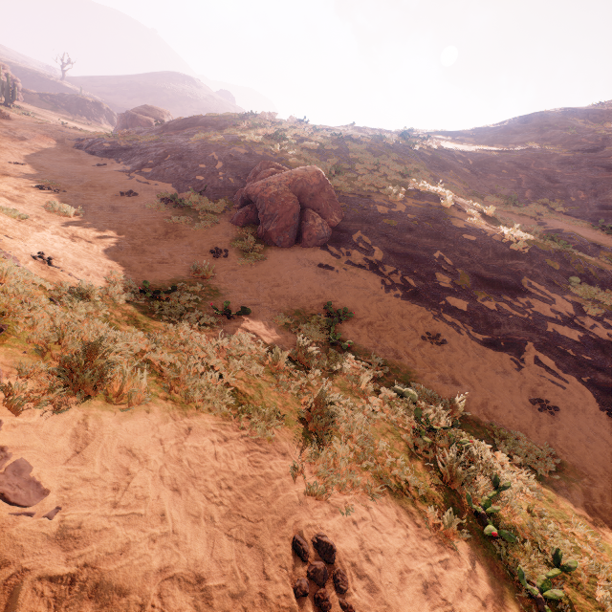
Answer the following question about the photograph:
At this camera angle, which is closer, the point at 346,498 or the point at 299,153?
the point at 346,498

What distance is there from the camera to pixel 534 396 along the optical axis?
7285 millimetres

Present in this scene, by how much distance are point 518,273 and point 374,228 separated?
5.37 metres

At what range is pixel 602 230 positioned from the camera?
1490 cm

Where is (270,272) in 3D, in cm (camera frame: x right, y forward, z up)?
(-110, 941, 104)

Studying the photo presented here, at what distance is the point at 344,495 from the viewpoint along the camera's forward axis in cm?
350

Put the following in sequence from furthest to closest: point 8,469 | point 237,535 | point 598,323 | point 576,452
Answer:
1. point 598,323
2. point 576,452
3. point 237,535
4. point 8,469

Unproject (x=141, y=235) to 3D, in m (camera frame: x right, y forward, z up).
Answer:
(-5.08, 9.42, 2.16)

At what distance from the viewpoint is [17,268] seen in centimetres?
446

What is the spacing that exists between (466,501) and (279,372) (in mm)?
3250

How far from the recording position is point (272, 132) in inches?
756

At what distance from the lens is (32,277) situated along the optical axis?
14.7 feet

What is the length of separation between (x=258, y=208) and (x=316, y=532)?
1038 centimetres

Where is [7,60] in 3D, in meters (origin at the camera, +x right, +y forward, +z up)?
(-65.92, 67.50, 54.11)

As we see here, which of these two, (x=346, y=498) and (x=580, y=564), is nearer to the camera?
(x=346, y=498)

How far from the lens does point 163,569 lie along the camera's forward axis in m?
2.16

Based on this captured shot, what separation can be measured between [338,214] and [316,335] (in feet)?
23.6

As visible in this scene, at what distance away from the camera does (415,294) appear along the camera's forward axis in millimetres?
9898

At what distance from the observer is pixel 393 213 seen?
12875 millimetres

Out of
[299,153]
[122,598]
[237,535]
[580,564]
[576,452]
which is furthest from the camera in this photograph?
[299,153]

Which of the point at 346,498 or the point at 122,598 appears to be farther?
the point at 346,498

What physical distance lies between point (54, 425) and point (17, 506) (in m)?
0.72

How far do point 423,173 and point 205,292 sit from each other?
55.8ft
